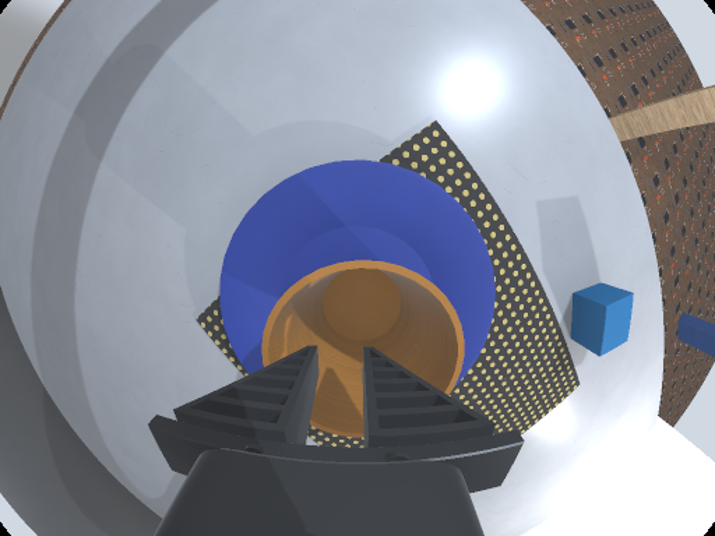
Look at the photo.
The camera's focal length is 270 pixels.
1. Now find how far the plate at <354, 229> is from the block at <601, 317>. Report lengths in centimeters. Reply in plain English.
Straight line: 21.8 cm.
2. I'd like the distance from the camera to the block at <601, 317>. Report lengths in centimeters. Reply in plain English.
About 16.0 cm from the camera.
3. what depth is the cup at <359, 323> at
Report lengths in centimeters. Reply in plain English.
The depth is 19.3 cm.
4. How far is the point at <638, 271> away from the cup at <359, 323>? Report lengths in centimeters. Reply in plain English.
approx 32.6 cm
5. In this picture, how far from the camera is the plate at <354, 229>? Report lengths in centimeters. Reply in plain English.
Around 18.6 cm.
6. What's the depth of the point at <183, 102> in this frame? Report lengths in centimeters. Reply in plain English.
Estimated at 17.3 cm.
